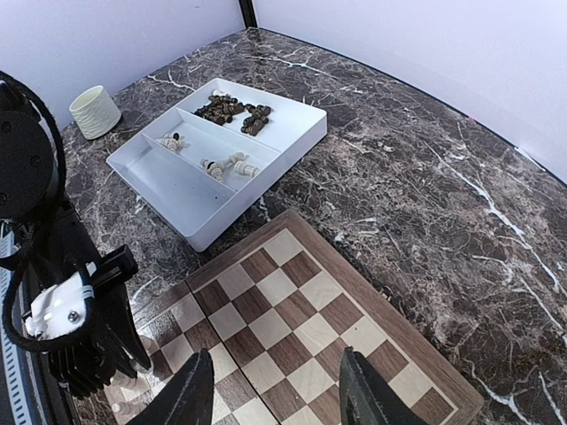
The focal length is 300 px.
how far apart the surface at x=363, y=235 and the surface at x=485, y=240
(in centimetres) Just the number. 15.2
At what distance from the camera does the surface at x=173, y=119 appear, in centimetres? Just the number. 51.9
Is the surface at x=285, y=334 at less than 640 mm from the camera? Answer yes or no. Yes
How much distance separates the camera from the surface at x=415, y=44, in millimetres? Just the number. 457
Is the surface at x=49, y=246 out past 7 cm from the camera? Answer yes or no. Yes
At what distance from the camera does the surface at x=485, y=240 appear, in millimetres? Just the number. 298
